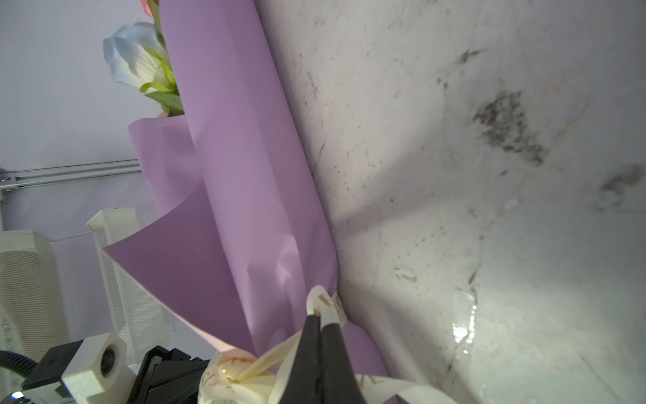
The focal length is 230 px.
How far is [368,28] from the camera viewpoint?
4.60 inches

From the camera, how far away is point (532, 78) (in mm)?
75

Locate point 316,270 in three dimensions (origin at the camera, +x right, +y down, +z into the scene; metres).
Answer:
(-0.001, 0.046, 0.151)

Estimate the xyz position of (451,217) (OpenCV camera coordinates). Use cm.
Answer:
(6.1, 0.9, 10.4)

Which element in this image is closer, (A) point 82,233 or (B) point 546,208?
(B) point 546,208

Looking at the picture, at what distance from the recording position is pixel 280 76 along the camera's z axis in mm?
186

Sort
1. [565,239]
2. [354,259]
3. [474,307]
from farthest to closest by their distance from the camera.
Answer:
[354,259] → [474,307] → [565,239]

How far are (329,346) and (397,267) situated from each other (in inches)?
2.93

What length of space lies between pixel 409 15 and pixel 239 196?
4.78 inches

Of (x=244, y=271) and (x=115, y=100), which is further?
(x=115, y=100)

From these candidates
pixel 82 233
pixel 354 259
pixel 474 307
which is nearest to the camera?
pixel 474 307

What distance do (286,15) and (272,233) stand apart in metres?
0.147

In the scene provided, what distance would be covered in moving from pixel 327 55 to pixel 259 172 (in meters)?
0.081

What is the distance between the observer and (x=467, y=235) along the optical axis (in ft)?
0.328

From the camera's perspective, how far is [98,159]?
2.042 ft

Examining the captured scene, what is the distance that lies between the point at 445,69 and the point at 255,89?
0.359ft

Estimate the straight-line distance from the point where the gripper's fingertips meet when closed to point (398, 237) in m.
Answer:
0.064

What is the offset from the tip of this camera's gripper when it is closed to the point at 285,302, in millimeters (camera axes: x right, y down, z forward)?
(-19, 11, 44)

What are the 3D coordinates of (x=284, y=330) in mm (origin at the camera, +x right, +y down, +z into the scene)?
(-21, 77, 140)

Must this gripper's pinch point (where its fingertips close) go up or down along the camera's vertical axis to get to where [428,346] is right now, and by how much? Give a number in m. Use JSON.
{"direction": "down", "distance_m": 0.029}

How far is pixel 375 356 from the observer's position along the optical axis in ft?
0.507

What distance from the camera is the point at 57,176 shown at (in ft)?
1.939

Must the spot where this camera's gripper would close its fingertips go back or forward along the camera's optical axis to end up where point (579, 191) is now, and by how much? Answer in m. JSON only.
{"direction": "back", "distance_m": 0.022}

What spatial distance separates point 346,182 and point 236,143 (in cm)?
7.3

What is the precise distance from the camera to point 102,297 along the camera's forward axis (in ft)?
1.870

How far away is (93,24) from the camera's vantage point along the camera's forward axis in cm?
34.7

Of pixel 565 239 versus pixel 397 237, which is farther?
pixel 397 237
